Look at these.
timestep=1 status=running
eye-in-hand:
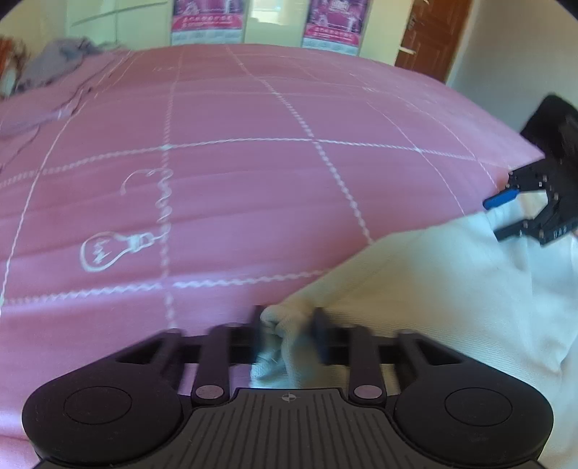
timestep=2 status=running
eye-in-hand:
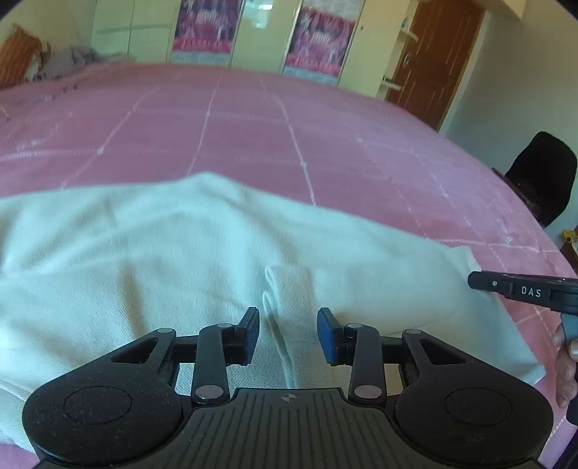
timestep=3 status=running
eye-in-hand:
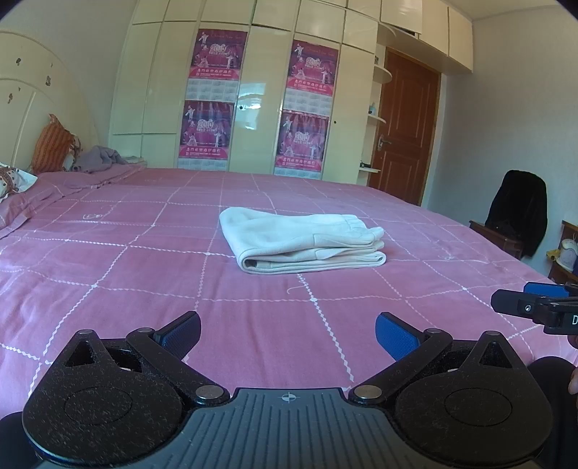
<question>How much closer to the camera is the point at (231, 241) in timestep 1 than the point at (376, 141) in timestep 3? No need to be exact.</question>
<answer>239cm</answer>
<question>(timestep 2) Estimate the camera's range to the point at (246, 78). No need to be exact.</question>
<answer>77cm</answer>
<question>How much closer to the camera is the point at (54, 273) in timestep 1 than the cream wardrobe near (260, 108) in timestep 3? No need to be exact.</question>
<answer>170cm</answer>
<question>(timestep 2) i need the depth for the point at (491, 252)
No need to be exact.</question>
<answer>35cm</answer>
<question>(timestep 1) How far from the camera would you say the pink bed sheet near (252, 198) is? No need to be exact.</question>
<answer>19cm</answer>
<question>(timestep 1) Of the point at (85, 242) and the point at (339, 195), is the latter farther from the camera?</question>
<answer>yes</answer>
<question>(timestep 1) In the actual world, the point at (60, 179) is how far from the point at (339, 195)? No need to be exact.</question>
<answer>25cm</answer>
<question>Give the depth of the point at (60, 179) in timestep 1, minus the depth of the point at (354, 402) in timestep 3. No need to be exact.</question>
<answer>12cm</answer>
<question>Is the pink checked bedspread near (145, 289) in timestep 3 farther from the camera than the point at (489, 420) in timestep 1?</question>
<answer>yes</answer>
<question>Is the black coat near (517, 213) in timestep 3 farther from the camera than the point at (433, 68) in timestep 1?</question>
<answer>no</answer>
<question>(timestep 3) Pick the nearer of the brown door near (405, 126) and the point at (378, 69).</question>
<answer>the point at (378, 69)</answer>
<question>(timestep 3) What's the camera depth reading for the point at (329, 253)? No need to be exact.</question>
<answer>53cm</answer>
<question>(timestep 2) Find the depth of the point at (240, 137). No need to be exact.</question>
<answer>40cm</answer>
